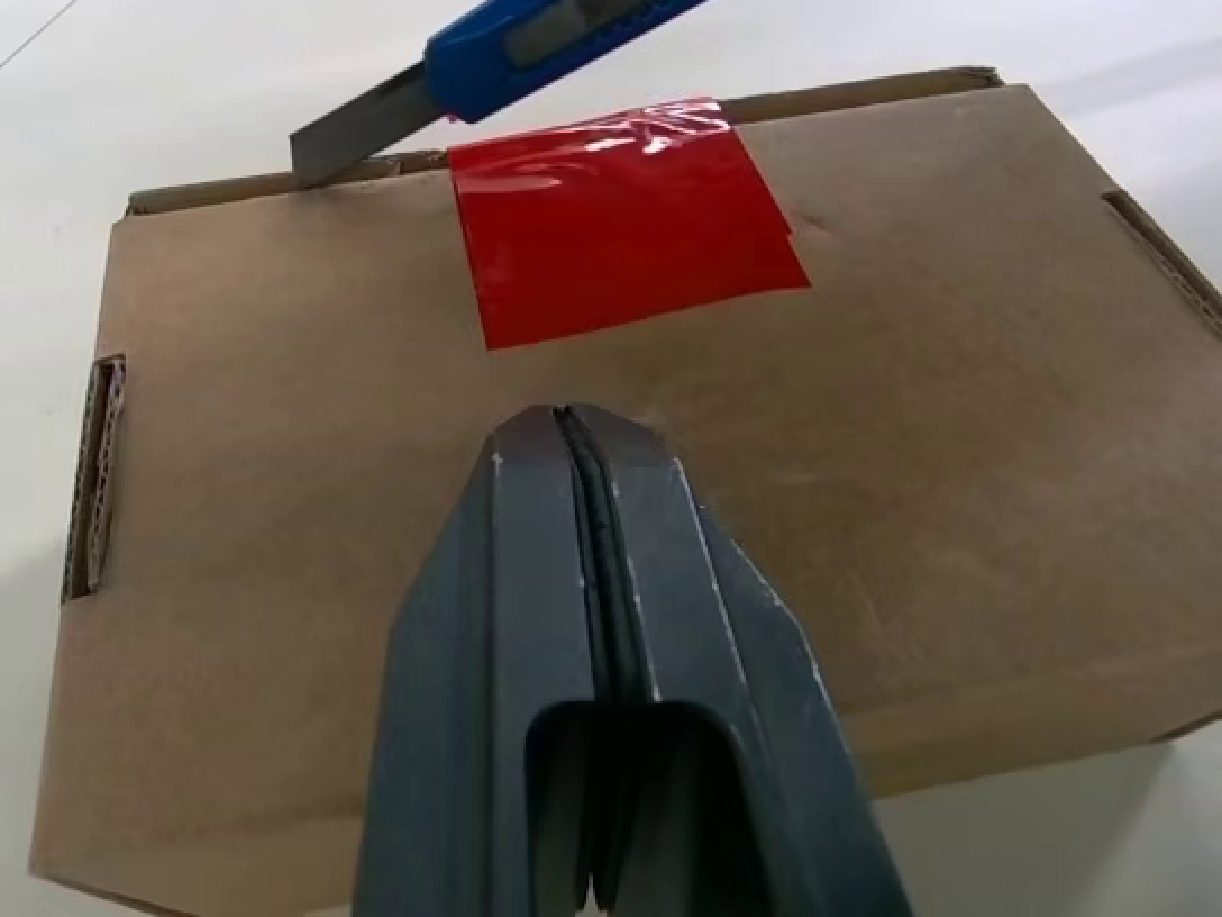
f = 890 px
The camera's distance to the red tape seen at (641, 214) comes out to 13.6 cm.
Edge to edge, the red tape seen at (641, 214) spans 4.8 cm.
